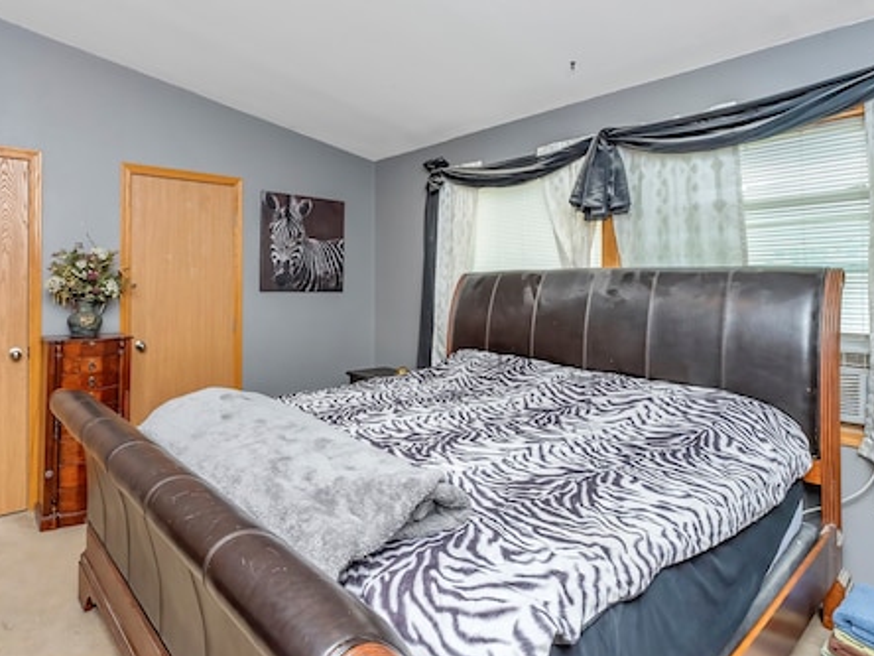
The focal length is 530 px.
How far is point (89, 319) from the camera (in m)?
3.098
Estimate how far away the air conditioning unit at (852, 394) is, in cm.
224.2
